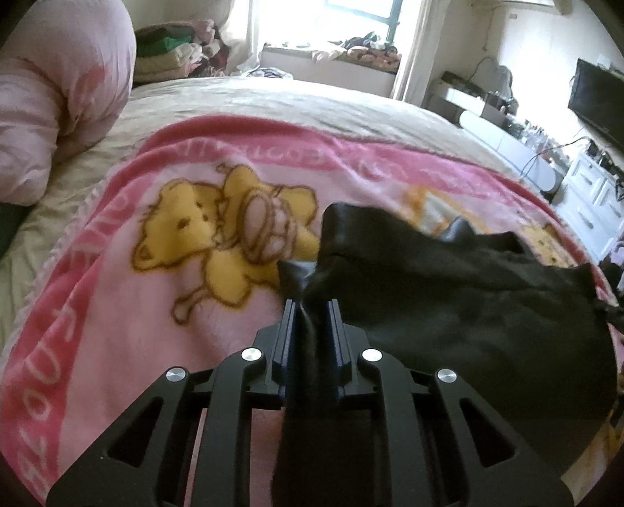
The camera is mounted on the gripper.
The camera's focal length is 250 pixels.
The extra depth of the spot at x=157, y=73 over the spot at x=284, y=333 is 923 millimetres.
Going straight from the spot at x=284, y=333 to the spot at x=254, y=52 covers 2452 millimetres.
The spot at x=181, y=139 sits 337 millimetres from the camera.
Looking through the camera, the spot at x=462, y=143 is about 751 millimetres away.
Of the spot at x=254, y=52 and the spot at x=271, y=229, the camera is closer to the spot at x=271, y=229.
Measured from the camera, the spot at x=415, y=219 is 284 millimetres away.
